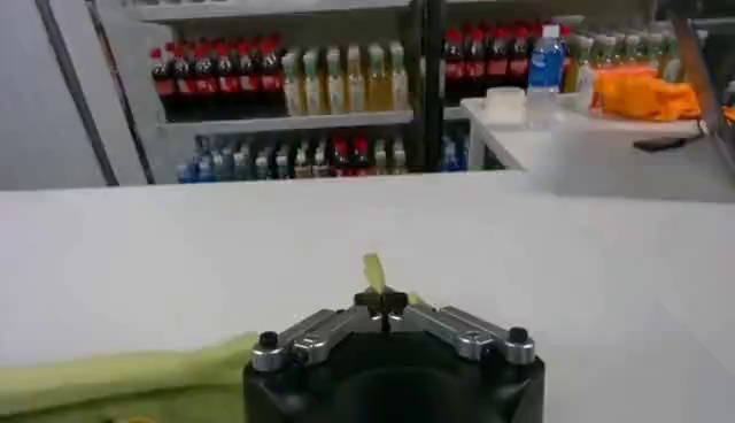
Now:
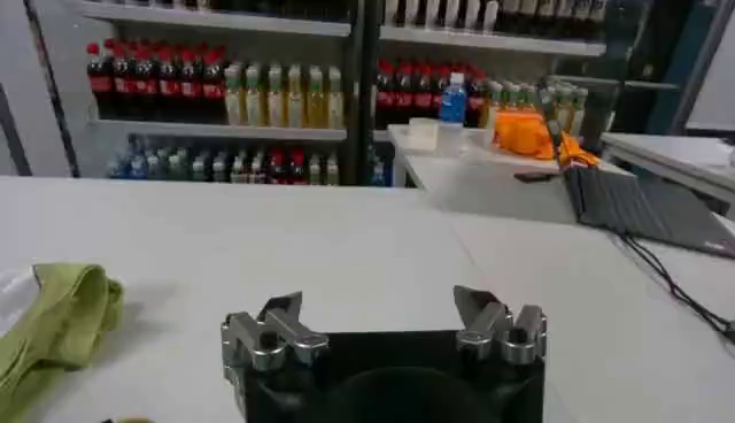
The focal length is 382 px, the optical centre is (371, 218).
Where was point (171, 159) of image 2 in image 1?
[236, 157]
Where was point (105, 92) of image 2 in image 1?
[169, 95]
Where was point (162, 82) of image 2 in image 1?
[222, 79]
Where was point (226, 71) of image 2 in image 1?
[283, 60]
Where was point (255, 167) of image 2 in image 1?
[318, 158]
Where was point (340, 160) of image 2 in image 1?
[406, 143]
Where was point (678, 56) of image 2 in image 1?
out of view
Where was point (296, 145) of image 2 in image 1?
[360, 131]
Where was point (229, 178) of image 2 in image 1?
[293, 172]
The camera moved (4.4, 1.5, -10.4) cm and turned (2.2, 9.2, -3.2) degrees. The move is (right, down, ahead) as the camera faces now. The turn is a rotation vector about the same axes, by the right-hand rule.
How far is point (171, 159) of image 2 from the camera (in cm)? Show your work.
In image 1: (236, 157)
Lens distortion: small
Without the rotation = (236, 157) rotated by (-2.2, -9.2, 3.2) degrees = (167, 158)
Parallax in x = 167 − 171 = -4 px, too small to triangulate
Depth by eye ≈ 139.9 cm
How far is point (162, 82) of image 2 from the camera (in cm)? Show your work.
In image 1: (222, 79)
Lens distortion: small
Without the rotation = (222, 79) rotated by (-2.2, -9.2, 3.2) degrees = (157, 75)
Parallax in y = 75 − 82 = -7 px, too small to triangulate
Depth by eye ≈ 129.0 cm
